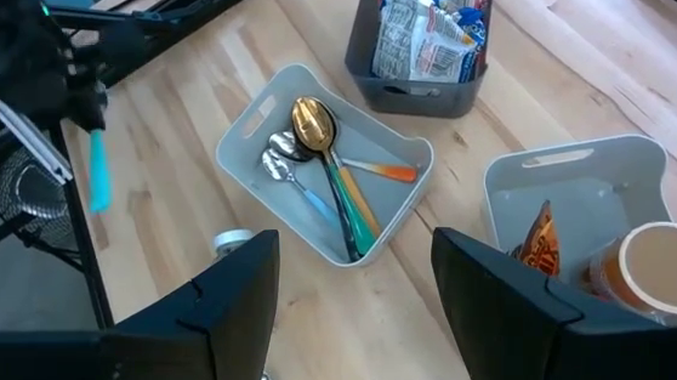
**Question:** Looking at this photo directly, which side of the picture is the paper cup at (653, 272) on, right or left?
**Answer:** right

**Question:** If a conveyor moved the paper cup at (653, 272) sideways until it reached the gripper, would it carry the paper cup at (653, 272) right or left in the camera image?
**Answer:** left

